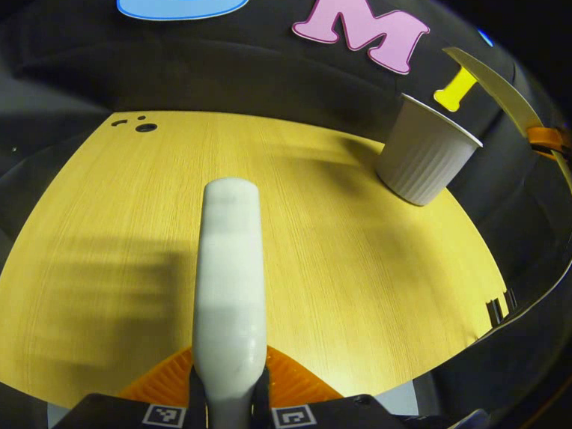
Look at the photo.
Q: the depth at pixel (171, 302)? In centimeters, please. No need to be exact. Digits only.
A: 22
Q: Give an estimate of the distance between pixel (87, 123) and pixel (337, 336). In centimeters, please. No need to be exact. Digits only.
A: 76
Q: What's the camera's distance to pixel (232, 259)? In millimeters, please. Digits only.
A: 117
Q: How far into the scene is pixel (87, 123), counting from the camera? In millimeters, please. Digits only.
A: 433
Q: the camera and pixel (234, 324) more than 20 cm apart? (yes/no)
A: no
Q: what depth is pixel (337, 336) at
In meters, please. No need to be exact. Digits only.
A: 0.25
